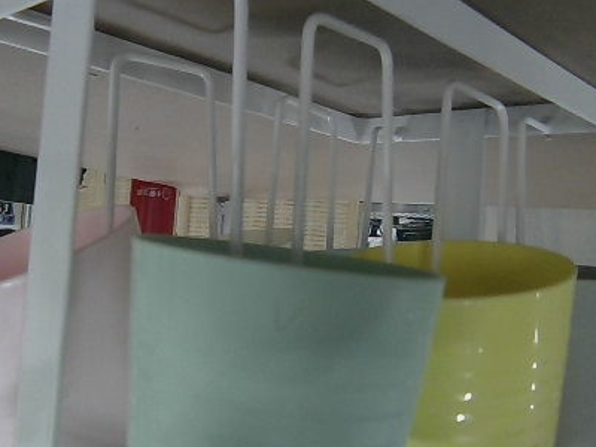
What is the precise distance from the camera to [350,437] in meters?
0.144

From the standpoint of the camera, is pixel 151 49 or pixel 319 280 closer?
pixel 319 280

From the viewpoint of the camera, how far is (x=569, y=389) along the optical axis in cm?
24.5

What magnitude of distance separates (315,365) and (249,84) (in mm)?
208

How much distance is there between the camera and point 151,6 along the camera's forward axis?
229 mm

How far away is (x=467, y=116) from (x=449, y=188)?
3.8cm

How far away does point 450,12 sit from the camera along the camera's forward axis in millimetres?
199

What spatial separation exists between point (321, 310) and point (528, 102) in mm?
230

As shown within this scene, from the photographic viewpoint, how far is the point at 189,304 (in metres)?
0.141

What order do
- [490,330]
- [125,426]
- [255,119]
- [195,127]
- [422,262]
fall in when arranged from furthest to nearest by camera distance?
[195,127], [255,119], [422,262], [125,426], [490,330]

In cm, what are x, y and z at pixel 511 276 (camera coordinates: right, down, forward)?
(7.3, 1.8, 24.4)

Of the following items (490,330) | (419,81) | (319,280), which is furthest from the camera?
(419,81)

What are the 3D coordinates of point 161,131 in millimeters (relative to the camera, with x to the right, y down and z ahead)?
(-95, -64, 477)

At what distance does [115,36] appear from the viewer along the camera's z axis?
26.3 centimetres

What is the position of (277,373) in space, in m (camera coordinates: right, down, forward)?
(-0.004, 0.029, 0.137)

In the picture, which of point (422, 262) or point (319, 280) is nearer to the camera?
point (319, 280)

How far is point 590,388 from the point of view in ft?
0.803

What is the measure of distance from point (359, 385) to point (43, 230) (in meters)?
0.091

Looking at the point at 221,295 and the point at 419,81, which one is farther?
the point at 419,81

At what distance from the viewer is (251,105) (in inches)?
12.67

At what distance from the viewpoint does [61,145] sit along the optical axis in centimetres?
17.4

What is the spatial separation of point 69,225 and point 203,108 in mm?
228

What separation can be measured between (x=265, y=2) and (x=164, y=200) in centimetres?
74.3
